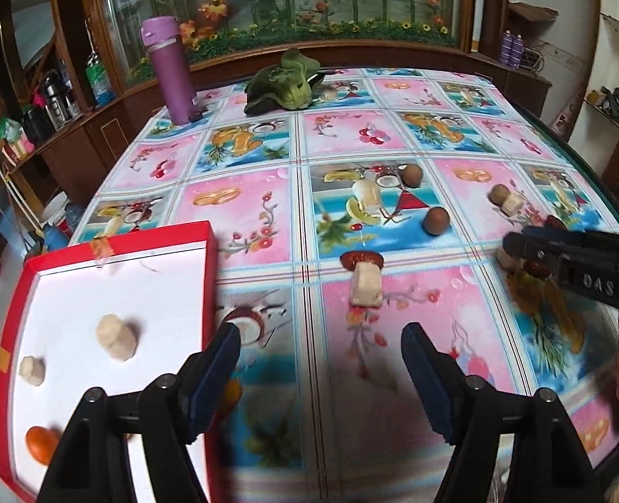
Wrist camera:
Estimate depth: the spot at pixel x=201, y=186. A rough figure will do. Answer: 29 centimeters.
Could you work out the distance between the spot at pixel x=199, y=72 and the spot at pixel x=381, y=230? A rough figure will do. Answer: 123 centimeters.
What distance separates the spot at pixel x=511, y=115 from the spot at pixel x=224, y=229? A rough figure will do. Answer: 57 centimeters.
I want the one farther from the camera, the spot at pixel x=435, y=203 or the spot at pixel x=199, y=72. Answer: The spot at pixel x=199, y=72.
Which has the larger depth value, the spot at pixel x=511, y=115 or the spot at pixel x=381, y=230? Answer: The spot at pixel x=511, y=115.
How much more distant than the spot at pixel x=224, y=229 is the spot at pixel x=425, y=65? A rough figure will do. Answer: 79 centimeters.
